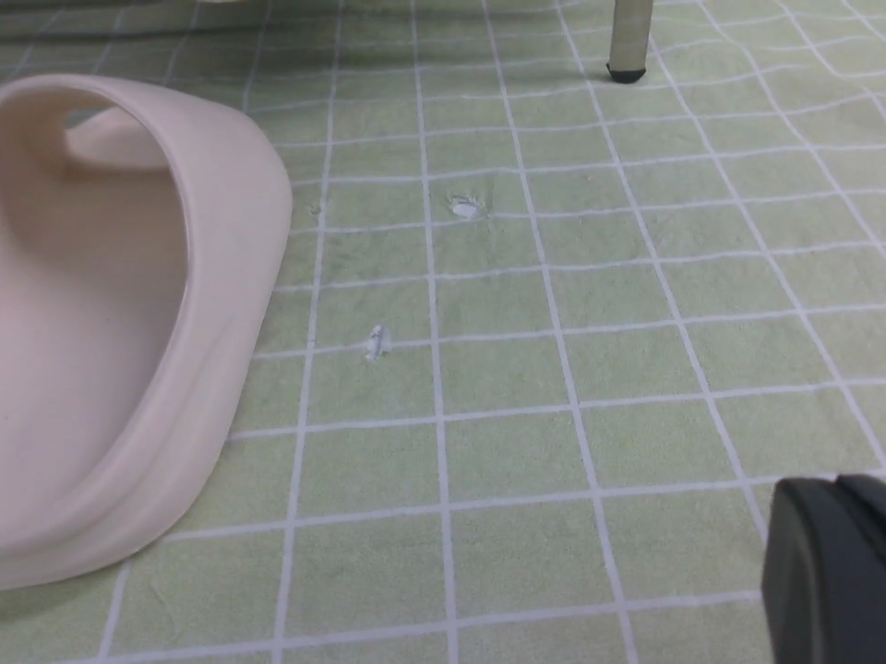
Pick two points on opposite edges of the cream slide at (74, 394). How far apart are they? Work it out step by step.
Real span ≈ 18.6 cm
Endpoints: (28, 585), (151, 86)
Span in pixels = √((151 - 28)² + (585 - 86)²) = 514 px
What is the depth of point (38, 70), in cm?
52.7
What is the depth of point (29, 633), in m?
0.25
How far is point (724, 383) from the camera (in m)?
0.31
